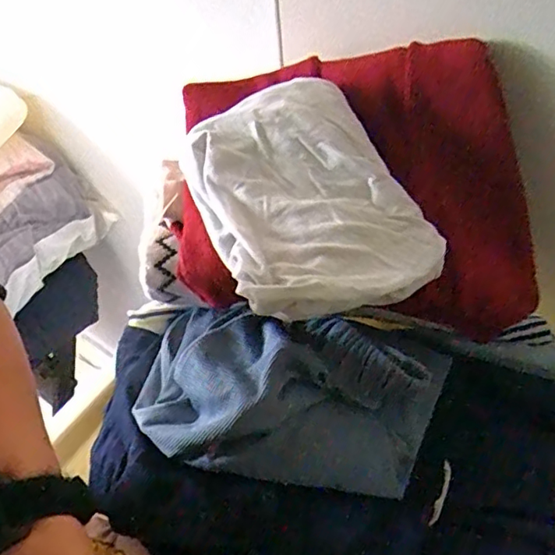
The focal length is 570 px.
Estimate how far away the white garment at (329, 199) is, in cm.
37.8
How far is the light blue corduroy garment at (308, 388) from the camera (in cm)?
40.8
